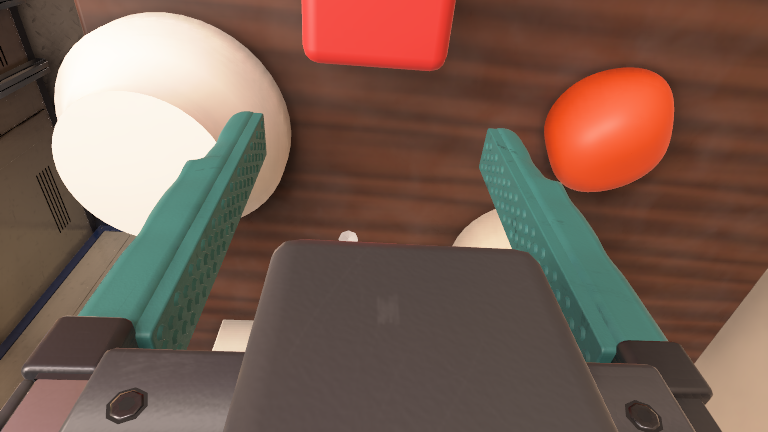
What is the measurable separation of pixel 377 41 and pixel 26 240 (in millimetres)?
1096

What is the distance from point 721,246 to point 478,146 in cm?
25.3

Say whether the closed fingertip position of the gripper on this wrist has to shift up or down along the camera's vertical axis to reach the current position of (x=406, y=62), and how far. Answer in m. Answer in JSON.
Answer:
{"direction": "up", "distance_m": 0.045}

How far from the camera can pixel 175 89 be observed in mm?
249

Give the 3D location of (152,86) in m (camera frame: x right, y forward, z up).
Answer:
(-0.127, 0.244, 0.071)

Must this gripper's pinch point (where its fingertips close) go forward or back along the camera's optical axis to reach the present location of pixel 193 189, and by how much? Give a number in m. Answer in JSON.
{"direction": "back", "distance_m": 0.053}

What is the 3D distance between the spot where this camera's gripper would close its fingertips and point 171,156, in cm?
14.9

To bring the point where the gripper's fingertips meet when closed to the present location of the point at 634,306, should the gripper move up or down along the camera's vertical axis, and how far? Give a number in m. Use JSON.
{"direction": "down", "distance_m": 0.047}

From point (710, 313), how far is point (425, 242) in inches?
12.21

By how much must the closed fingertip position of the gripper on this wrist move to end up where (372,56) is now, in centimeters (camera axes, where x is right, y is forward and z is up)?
(-0.2, 4.3, 4.7)

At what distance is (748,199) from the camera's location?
14.55 inches

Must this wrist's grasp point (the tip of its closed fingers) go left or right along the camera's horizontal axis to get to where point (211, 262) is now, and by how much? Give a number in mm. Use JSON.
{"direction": "left", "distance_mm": 39}

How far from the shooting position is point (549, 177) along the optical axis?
0.352 meters

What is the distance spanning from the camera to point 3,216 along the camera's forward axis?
0.901 m

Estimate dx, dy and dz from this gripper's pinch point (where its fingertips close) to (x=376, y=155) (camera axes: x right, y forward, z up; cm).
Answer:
(-0.3, 17.1, 1.8)

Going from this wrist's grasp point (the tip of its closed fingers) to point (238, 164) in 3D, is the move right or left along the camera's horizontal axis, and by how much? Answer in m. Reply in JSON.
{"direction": "left", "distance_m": 0.039}

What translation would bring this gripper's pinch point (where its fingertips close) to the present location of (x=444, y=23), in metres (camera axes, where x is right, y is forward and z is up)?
(0.031, 0.036, 0.060)

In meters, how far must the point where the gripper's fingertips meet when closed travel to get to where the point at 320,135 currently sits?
0.169

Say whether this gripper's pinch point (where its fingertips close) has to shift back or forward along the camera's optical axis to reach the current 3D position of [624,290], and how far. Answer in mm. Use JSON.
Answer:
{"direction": "back", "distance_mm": 71}

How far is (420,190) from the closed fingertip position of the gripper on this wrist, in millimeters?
193
